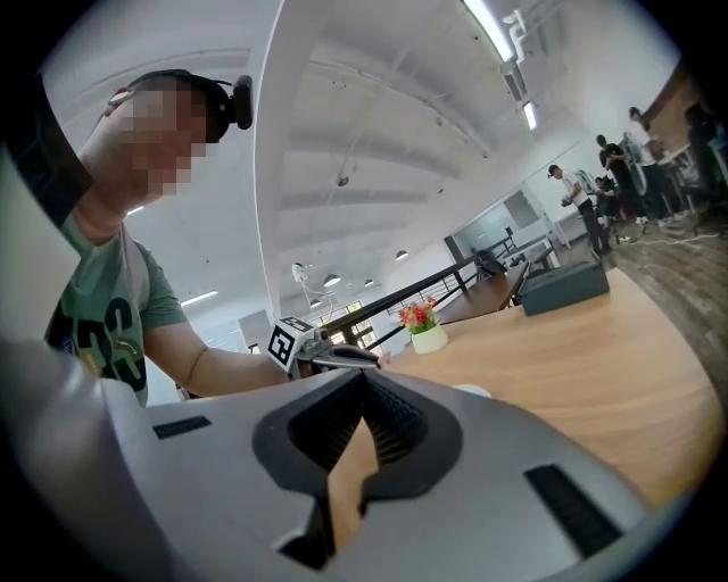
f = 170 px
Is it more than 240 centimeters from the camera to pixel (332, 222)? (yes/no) yes
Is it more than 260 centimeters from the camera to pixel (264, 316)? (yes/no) yes
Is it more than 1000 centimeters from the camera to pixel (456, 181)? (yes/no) no
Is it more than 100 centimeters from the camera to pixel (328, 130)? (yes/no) yes
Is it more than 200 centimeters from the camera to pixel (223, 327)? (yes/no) yes
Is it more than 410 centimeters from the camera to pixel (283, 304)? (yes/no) yes
